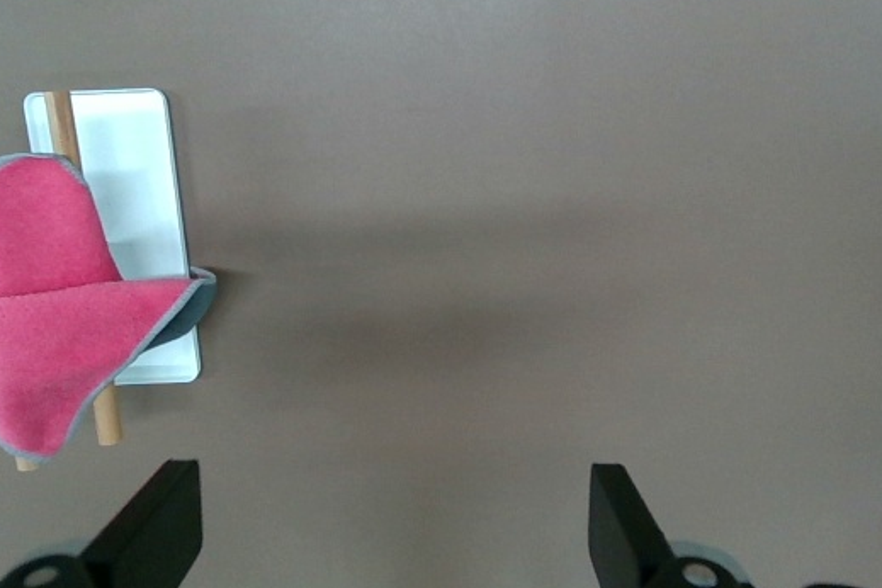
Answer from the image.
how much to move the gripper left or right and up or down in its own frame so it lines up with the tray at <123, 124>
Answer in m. left: 0.234 and up: 0.110
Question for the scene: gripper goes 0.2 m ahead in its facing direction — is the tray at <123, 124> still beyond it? Yep.
